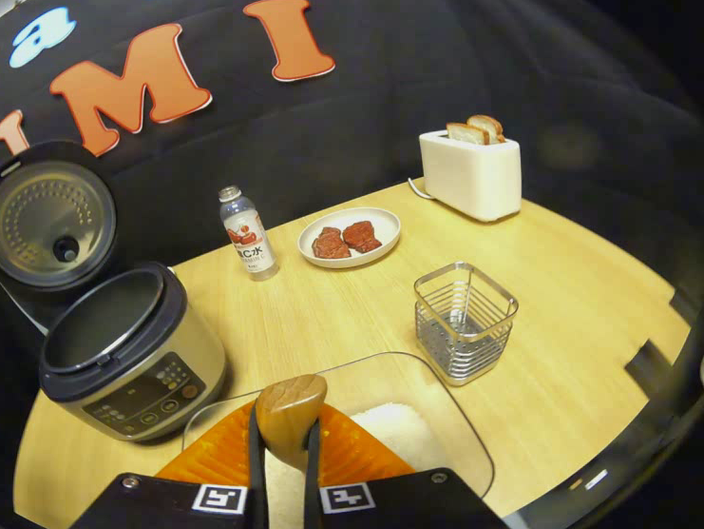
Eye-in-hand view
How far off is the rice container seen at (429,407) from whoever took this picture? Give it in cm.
27.1
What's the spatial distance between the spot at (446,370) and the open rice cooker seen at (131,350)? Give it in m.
0.301
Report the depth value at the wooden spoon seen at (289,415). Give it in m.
0.103
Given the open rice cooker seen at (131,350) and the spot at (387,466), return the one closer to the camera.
spot at (387,466)
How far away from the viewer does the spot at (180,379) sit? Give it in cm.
23.1
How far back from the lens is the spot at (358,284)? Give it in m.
0.480
